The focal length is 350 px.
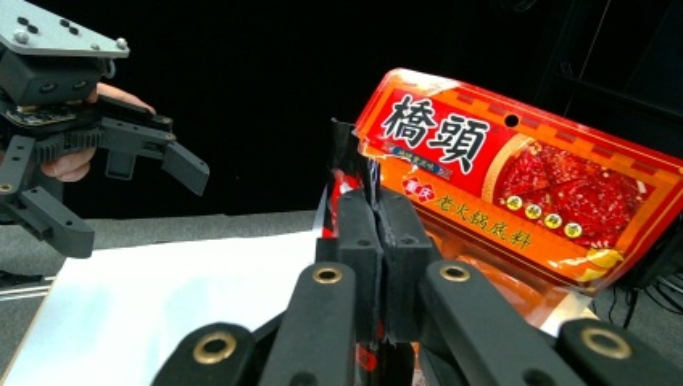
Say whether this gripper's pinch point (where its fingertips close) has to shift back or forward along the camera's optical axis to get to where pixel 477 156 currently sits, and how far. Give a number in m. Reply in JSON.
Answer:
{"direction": "forward", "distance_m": 0.105}

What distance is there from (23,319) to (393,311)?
1.43 meters

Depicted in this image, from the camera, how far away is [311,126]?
118.3 cm

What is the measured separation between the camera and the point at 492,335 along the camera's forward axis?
0.05 meters

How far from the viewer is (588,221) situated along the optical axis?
19.8cm

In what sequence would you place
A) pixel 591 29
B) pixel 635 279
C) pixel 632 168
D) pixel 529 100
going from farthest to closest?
pixel 635 279 → pixel 529 100 → pixel 591 29 → pixel 632 168

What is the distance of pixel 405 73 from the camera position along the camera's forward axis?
245 mm

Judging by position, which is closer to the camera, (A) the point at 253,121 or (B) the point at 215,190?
(A) the point at 253,121

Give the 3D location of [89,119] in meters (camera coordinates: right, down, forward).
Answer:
(-0.172, -0.050, 0.237)

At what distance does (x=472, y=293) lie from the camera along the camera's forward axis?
0.06 m

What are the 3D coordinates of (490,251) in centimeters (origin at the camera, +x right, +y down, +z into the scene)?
(9.2, 3.6, 21.5)

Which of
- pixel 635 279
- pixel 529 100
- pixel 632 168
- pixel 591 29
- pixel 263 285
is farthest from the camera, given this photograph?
pixel 635 279

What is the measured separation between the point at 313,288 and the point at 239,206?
4.168 feet

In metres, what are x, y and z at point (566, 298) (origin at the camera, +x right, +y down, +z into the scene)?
(0.135, 0.063, 0.208)

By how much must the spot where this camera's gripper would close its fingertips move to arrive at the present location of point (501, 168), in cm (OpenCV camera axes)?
(8.9, -2.2, 10.0)

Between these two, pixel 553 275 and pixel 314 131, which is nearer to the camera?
pixel 553 275

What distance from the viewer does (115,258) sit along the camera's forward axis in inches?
15.32

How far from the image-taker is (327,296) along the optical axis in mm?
62

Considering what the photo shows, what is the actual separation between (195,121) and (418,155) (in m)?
0.98

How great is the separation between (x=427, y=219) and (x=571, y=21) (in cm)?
118.5

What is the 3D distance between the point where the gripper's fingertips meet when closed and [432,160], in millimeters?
127

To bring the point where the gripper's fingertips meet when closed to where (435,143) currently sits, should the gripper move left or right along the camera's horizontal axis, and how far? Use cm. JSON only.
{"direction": "right", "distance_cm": 5.2}

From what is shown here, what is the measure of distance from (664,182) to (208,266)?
392 mm

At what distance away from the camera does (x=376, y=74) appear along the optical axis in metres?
1.15

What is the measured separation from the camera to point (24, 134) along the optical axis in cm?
20.7

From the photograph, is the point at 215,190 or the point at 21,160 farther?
the point at 215,190

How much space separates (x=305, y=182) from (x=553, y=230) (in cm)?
113.3
